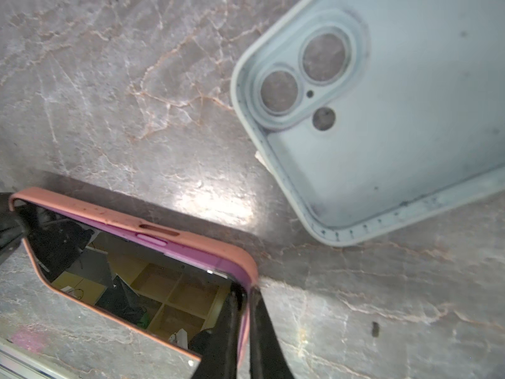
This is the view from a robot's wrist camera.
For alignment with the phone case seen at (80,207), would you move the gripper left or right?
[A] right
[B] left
[B] left
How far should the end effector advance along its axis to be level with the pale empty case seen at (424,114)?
1.0 centimeters
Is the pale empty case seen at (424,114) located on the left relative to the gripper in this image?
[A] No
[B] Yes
[A] No
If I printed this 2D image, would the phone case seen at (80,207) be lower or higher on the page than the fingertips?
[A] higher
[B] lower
[A] higher
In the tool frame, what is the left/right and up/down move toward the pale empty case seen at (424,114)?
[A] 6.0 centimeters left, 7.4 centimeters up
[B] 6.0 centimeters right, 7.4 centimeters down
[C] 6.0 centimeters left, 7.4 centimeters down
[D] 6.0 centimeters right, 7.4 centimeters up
[D] 6.0 centimeters right, 7.4 centimeters up
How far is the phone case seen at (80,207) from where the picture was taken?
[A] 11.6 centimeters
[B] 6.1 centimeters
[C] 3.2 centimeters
[A] 11.6 centimeters
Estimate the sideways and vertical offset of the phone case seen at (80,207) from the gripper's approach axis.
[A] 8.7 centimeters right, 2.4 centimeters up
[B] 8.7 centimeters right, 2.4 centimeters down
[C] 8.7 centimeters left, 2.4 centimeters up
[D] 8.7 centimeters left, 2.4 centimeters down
[C] 8.7 centimeters left, 2.4 centimeters up
